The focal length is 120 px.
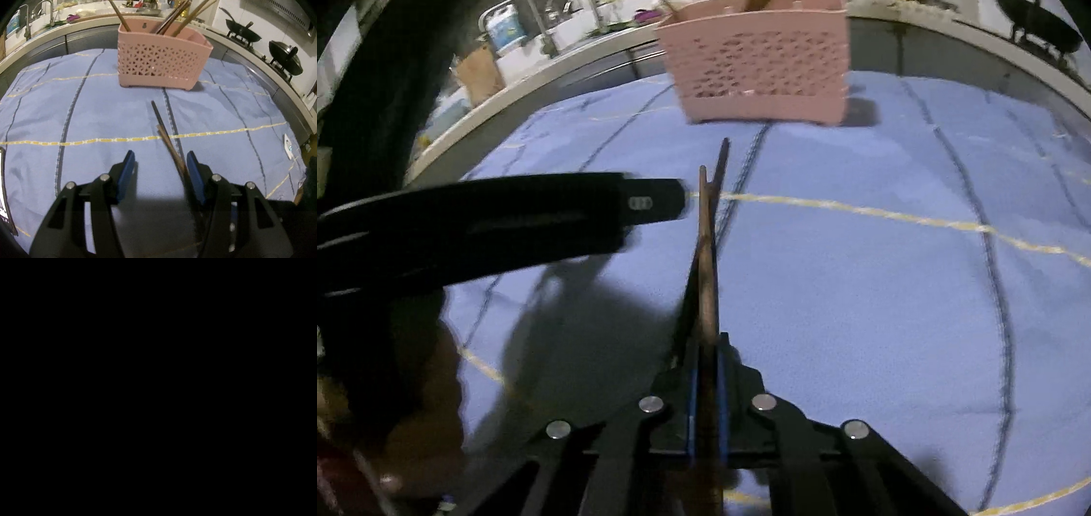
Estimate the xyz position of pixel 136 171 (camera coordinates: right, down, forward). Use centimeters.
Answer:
(-2.9, 5.3, 13.4)

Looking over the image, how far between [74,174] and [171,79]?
21.7 centimetres

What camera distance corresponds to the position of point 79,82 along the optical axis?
0.20 metres

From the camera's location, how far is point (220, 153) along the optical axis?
17.2cm

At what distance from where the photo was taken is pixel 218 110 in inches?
8.97

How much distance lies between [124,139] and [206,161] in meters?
0.12

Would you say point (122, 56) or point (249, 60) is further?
point (249, 60)

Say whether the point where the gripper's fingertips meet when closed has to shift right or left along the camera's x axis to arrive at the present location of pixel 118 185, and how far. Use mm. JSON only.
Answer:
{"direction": "left", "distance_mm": 29}

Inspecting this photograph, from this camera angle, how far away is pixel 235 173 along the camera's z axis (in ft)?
0.51

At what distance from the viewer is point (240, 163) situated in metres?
0.17

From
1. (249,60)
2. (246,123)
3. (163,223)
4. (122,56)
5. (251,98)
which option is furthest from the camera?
(249,60)

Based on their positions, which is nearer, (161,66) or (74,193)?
(74,193)

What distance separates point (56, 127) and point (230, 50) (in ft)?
2.66

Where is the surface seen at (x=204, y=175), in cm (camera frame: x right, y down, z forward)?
(3.4, 3.8, 8.4)

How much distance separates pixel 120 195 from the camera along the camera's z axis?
7.1 centimetres

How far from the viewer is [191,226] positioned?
0.11 meters

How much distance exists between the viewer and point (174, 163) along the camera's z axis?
0.15m

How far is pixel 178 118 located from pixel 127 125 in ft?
0.26

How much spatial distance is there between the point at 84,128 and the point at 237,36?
103.7 centimetres

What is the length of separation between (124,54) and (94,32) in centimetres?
47.2

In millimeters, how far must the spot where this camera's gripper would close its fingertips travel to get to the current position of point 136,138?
46

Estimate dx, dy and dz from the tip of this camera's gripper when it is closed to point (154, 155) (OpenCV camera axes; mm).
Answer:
(-7, 3, 20)

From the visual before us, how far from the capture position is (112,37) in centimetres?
46.5

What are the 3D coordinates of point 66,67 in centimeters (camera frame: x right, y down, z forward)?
(-24.6, -15.2, 22.2)

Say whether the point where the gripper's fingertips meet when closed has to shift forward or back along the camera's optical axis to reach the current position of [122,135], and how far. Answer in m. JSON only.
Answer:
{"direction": "forward", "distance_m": 0.026}

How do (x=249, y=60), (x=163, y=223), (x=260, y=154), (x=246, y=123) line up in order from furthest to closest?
(x=249, y=60) > (x=246, y=123) > (x=260, y=154) > (x=163, y=223)
